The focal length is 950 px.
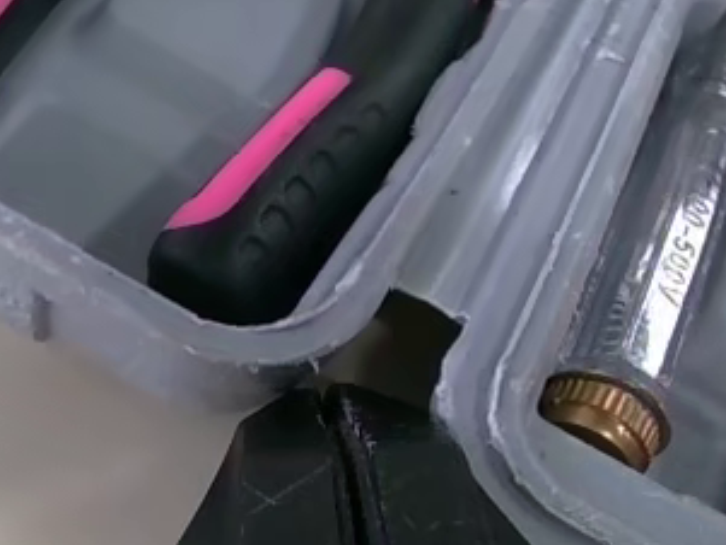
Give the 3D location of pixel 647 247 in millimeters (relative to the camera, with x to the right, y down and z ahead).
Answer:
(33, -3, 116)

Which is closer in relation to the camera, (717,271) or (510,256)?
(510,256)

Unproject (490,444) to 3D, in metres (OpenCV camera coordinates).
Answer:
(0.012, 0.016, 0.086)

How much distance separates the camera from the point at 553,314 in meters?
0.10

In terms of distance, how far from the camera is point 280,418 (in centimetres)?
8.8

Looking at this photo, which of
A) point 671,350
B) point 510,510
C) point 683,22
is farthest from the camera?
point 683,22

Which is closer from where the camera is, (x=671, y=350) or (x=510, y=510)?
(x=510, y=510)

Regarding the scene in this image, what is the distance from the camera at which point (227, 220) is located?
0.308 feet

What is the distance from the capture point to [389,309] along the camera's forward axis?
96 millimetres

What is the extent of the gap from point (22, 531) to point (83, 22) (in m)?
0.06

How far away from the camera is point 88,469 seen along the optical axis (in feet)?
0.30

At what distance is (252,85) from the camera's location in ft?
0.38

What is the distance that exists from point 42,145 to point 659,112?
0.263 ft

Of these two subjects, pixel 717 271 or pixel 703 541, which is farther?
pixel 717 271

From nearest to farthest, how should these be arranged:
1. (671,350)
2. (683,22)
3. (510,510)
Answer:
(510,510)
(671,350)
(683,22)

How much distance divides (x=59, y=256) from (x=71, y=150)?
0.083 ft

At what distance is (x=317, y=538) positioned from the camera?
6.9cm

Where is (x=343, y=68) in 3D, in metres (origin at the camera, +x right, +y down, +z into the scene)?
(-0.002, -0.023, 0.110)

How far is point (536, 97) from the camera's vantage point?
0.373 ft

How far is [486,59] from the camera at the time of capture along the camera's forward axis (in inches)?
4.62
